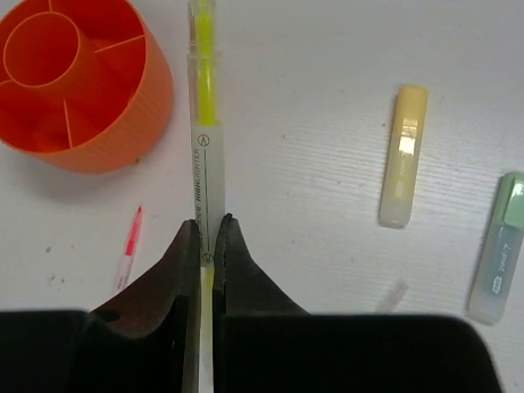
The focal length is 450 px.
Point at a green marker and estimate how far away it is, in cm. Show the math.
Location: (512, 212)
Endpoints: (482, 321), (521, 173)
Size in pixels = √((521 - 482)² + (321 - 173)²) = 153 px
Physical size ≈ 11.9 cm
Depth = focal length · physical size / size in pixels = 450 · 11.9 / 153 = 35.0 cm
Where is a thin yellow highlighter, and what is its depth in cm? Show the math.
Location: (407, 128)
Endpoints: (393, 226), (414, 86)
Size in pixels = √((414 - 393)² + (226 - 86)²) = 142 px
Physical size ≈ 12.0 cm
Depth = focal length · physical size / size in pixels = 450 · 12.0 / 142 = 38.0 cm
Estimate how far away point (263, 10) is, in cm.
43.8
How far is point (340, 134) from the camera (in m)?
0.394
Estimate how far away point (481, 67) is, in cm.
38.8
